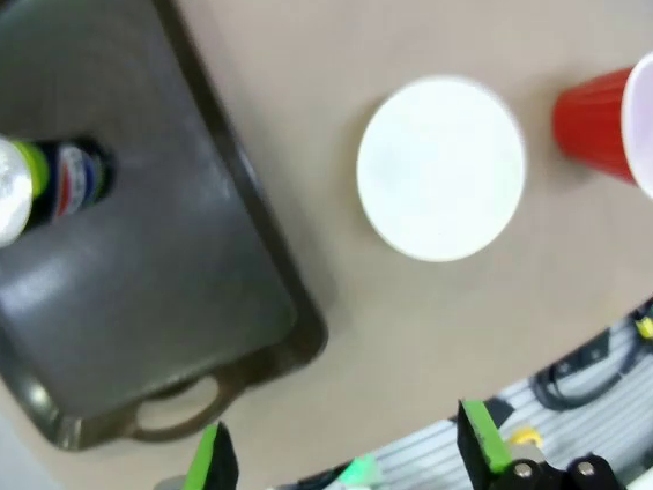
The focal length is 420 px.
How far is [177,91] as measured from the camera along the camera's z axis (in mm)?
244

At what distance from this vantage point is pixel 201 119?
25.1cm

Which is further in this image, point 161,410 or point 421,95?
point 161,410

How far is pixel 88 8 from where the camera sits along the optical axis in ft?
0.71

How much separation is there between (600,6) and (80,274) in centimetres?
46.6

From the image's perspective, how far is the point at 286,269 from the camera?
0.28 m

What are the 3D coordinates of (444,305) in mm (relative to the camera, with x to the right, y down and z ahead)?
(94, 48, 323)

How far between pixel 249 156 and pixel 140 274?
0.11 meters

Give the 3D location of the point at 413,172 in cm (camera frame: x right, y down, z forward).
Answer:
(5.1, -4.2, 24.0)

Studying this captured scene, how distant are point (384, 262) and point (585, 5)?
27.5 centimetres

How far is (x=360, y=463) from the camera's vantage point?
1.815ft

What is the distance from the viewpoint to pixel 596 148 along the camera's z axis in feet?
0.76

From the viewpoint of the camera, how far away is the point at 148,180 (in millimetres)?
260

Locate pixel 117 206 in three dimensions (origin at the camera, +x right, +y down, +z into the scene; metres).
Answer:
(-0.143, -0.028, 0.262)

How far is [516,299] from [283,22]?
10.98 inches

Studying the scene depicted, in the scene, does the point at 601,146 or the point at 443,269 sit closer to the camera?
the point at 601,146

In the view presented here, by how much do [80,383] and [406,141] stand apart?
0.32 metres

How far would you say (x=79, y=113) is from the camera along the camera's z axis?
23.8 cm

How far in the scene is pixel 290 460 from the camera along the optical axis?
35.2 centimetres

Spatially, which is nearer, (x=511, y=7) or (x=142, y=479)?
(x=511, y=7)

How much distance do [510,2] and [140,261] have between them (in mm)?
329
